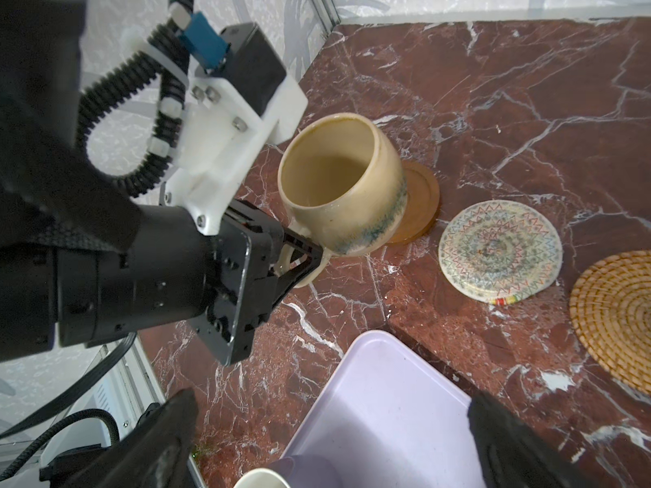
1. What's the camera's distance to pixel [405, 444]?
262 millimeters
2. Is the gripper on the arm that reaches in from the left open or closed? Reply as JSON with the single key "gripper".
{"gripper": "closed"}
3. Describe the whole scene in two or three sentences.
A black robot arm holds a cream-coloured mug by its handle above a reddish-brown, white-veined surface. Several round coasters or mats lie on the surface, including a speckled pale one and a tan woven one. A pale lilac tray and part of another cup are visible near the bottom.
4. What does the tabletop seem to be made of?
Marble or marble-look stone
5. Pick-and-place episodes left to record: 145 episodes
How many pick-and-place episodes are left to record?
There are 145 episodes left to record.
6. depth of the amber round coaster at [421, 202]
334 millimeters
